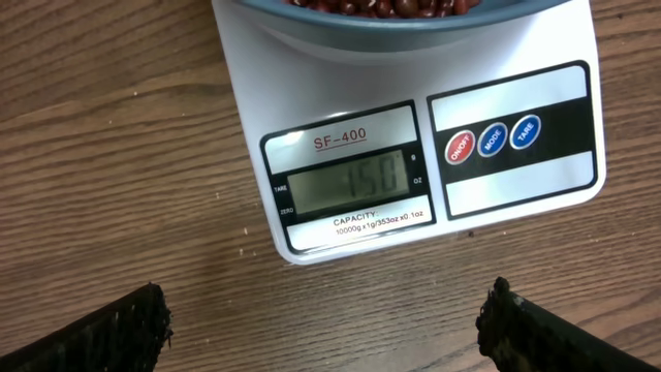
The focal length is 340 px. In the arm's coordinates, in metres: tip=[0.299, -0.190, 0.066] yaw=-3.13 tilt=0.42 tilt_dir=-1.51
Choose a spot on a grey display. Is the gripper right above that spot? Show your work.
Grey display: at (368, 180)
Spot straight below the gripper: (332, 255)
Error right in the picture ≈ 0.015 m
Error up in the picture ≈ 0.035 m
Picture right, in the arm's axes = (cos(yaw), sin(yaw)) = (cos(-3.13), sin(-3.13)) = (-1.000, -0.012)
Picture up, in the arm's axes = (-sin(yaw), cos(yaw)) = (0.012, -1.000)
Move = error right × picture right + error up × picture up = 0.015 × (-1.000, -0.012) + 0.035 × (0.012, -1.000) = (-0.015, -0.035) m
Goal = tip + move = (0.299, -0.190) + (-0.015, -0.035) = (0.284, -0.225) m
Length of the move = √((-0.015)² + (-0.035)²) = 0.038 m
Lined up (within 0.02 m)? 0.038 ≥ 0.02, so no
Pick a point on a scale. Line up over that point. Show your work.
Scale: at (418, 145)
Spot straight below the gripper: (332, 255)
Error right in the picture ≈ 0.038 m
Error up in the picture ≈ 0.050 m
Picture right, in the arm's axes = (cos(yaw), sin(yaw)) = (cos(-3.13), sin(-3.13)) = (-1.000, -0.012)
Picture up, in the arm's axes = (-sin(yaw), cos(yaw)) = (0.012, -1.000)
Move = error right × picture right + error up × picture up = 0.038 × (-1.000, -0.012) + 0.050 × (0.012, -1.000) = (-0.037, -0.050) m
Goal = tip + move = (0.299, -0.190) + (-0.037, -0.050) = (0.262, -0.240) m
Length of the move = √((-0.037)² + (-0.050)²) = 0.062 m
Lined up before moving (within 0.02 m)? 0.062 ≥ 0.02, so no
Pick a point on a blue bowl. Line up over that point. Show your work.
Blue bowl: at (382, 31)
Spot straight below the gripper: (332, 255)
Error right in the picture ≈ 0.011 m
Error up in the picture ≈ 0.065 m
Picture right, in the arm's axes = (cos(yaw), sin(yaw)) = (cos(-3.13), sin(-3.13)) = (-1.000, -0.012)
Picture up, in the arm's axes = (-sin(yaw), cos(yaw)) = (0.012, -1.000)
Move = error right × picture right + error up × picture up = 0.011 × (-1.000, -0.012) + 0.065 × (0.012, -1.000) = (-0.010, -0.065) m
Goal = tip + move = (0.299, -0.190) + (-0.010, -0.065) = (0.289, -0.255) m
Length of the move = √((-0.010)² + (-0.065)²) = 0.066 m
Lined up before moving (within 0.02 m)? 0.066 ≥ 0.02, so no
